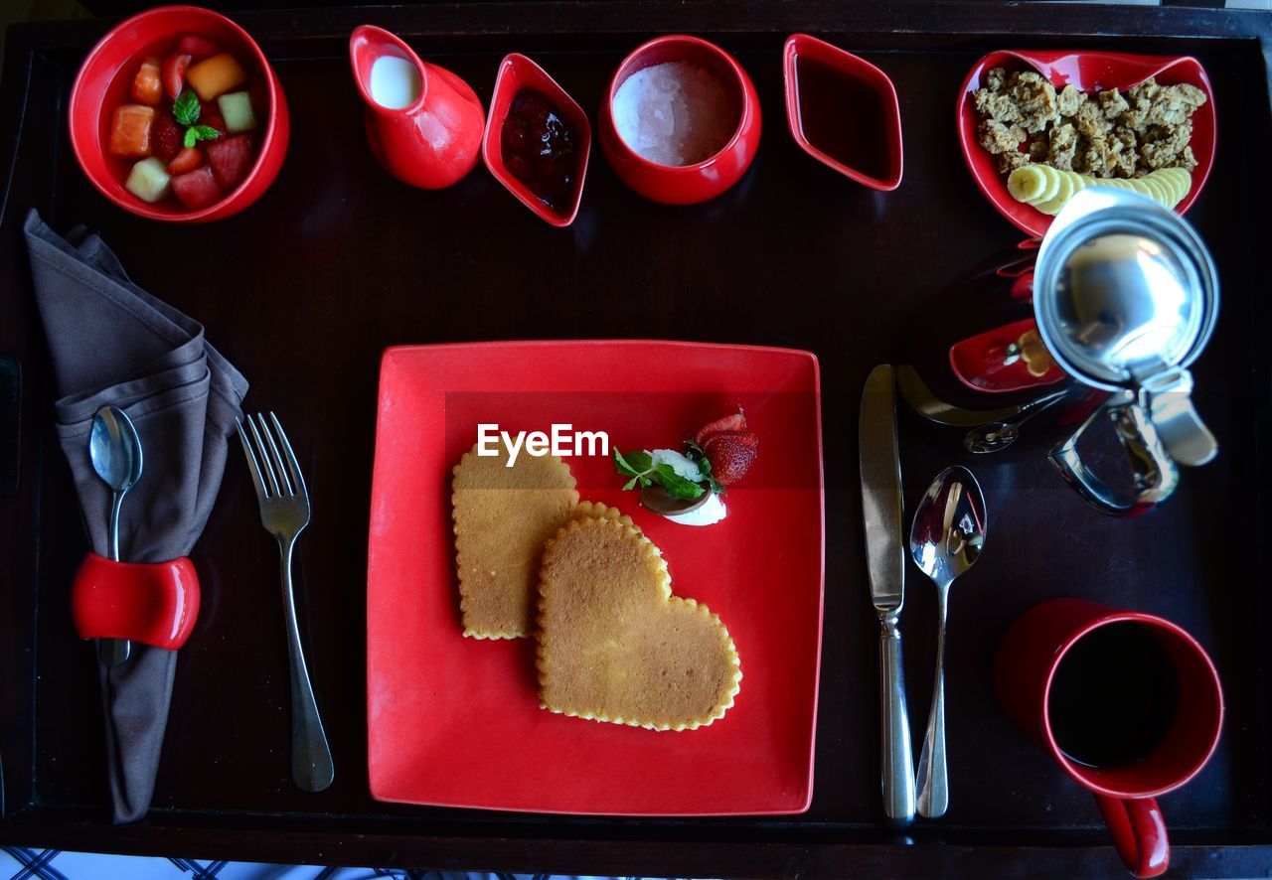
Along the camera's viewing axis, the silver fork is 57.8 centimeters out.
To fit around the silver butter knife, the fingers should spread 1.7 centimeters.
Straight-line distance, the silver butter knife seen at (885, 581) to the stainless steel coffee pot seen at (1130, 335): 18.1 centimeters.
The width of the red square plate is 24.3 centimeters.
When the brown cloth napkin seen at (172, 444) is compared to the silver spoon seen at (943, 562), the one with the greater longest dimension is the brown cloth napkin.
